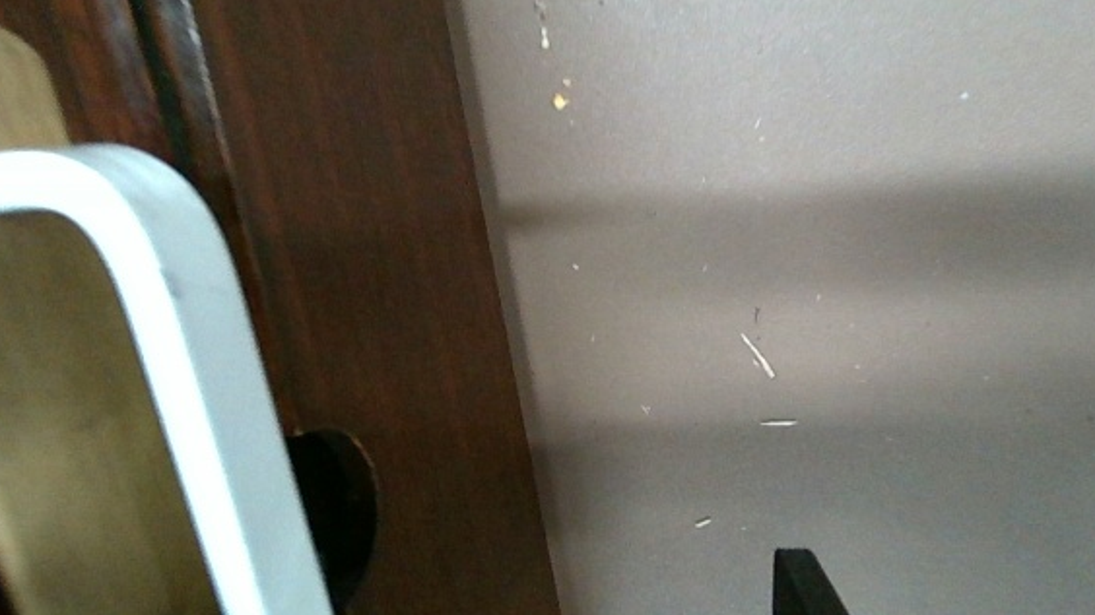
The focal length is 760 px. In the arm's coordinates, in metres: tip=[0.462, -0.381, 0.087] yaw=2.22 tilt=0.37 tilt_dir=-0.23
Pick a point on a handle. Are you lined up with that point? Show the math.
Handle: at (169, 392)
Where the gripper would land: (649, 384)
Error right in the picture ≈ -0.029 m
Error up in the picture ≈ 0.067 m
Picture right, in the arm's axes = (cos(yaw), sin(yaw)) = (cos(2.22), sin(2.22)) = (-0.605, 0.797)
Picture up, in the arm's axes = (-sin(yaw), cos(yaw)) = (-0.797, -0.605)
Move = error right * picture right + error up * picture up = -0.029 * (-0.605, 0.797) + 0.067 * (-0.797, -0.605) = (-0.036, -0.064) m
New position = tip + move = (0.462, -0.381) + (-0.036, -0.064) = (0.426, -0.445) m
Length of the move = sqrt((-0.036)^2 + (-0.064)^2) = 0.073 m
Lined up (within 0.02 m)? 0.073 >= 0.02, so no
